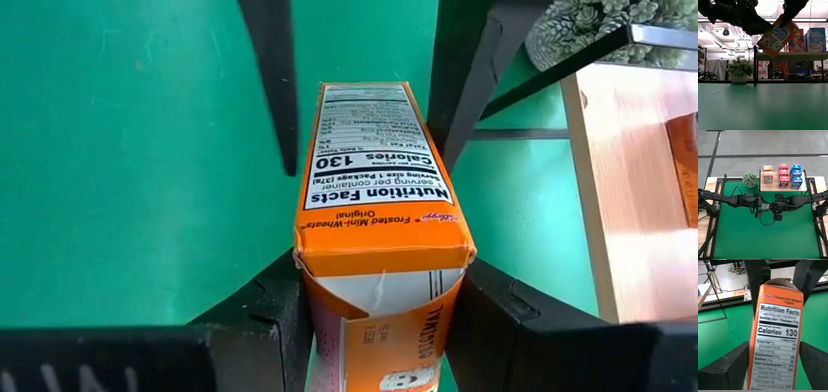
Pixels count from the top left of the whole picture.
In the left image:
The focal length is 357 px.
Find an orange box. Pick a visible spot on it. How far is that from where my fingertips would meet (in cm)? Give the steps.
Where the fingertips would meet: pixel (382, 256), depth: about 10.9 cm
Orange box: pixel (375, 207), depth: about 7.5 cm
Forward = object depth - fingertip depth = 7.5 - 10.9 = -3.4 cm
Right of the fingertips: about -0.5 cm
Down from the fingertips: about -1.6 cm
Distance = sqrt(forward^2 + right^2 + down^2) = sqrt((-3.4)^2 + (-0.5)^2 + (-1.6)^2) = 3.8 cm
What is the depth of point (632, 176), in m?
0.214
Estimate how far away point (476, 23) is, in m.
0.100
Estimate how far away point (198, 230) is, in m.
0.272
